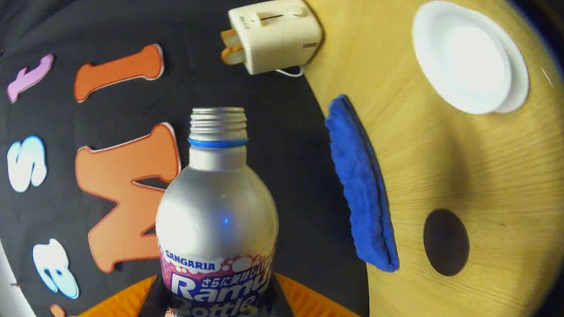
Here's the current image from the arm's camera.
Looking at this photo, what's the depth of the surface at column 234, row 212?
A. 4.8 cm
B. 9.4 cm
B
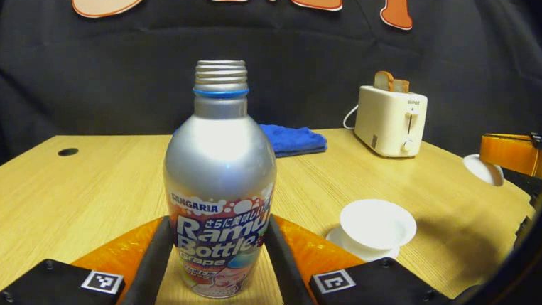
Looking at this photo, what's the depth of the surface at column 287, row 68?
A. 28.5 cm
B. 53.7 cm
B
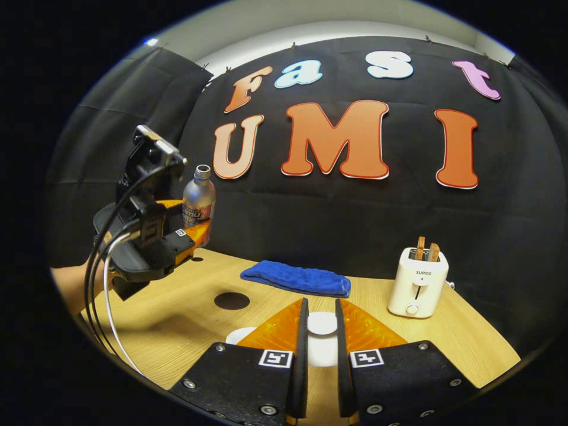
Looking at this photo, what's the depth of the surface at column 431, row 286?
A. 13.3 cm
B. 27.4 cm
B
